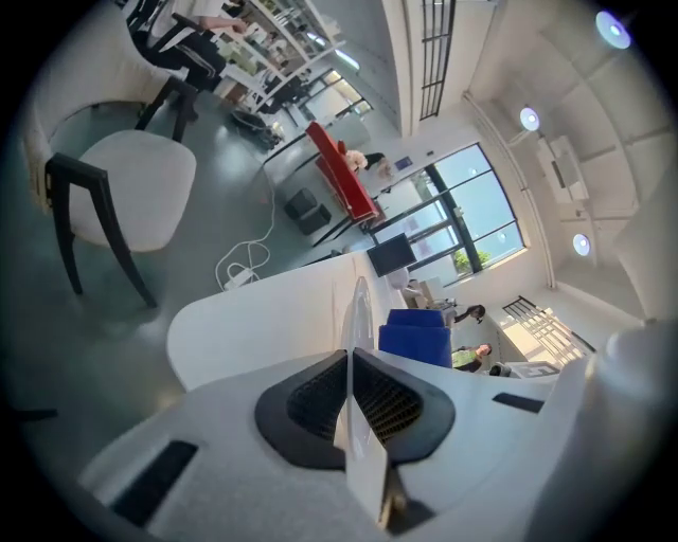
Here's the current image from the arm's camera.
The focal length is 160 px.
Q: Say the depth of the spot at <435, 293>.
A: Estimated at 359 centimetres.
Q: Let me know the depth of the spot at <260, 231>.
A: That's 117 centimetres.
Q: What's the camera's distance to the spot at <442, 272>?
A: Depth: 444 centimetres.
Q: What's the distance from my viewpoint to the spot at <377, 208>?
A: Close to 433 centimetres.
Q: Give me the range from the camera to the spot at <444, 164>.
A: Roughly 371 centimetres from the viewpoint.
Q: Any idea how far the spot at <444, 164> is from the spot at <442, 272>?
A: My estimate is 321 centimetres.
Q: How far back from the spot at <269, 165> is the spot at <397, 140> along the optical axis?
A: The gap is 214 centimetres.
